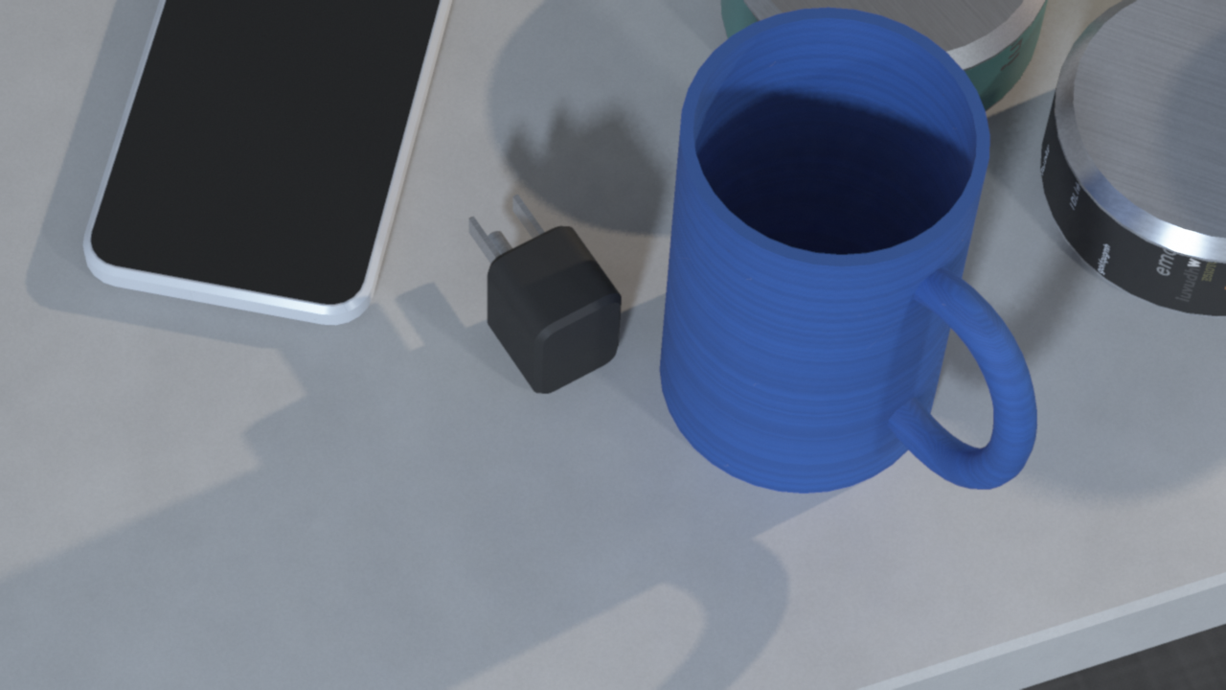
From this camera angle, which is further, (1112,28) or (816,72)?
(1112,28)

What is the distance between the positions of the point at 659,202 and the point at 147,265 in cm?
13.1

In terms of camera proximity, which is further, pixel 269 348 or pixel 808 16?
pixel 269 348

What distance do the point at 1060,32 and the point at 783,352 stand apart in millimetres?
174

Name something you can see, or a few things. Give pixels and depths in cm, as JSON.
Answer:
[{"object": "charger", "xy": [549, 303], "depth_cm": 82.7}]

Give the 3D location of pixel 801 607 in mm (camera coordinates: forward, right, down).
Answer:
(825, 45, 63)

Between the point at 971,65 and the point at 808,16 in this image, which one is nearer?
the point at 808,16

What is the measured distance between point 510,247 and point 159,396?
0.310ft

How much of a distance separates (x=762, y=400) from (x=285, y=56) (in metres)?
0.172

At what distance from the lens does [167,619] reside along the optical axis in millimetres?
818

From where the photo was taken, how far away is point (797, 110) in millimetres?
814

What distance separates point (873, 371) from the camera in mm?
793

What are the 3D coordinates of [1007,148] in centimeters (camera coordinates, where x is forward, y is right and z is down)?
(89.4, 10.2, -5.1)

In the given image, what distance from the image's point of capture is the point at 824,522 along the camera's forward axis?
83.7 centimetres

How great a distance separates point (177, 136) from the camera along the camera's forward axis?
0.877 m

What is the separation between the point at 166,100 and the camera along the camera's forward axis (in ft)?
2.897

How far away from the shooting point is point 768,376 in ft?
2.607

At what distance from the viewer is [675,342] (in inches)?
32.33
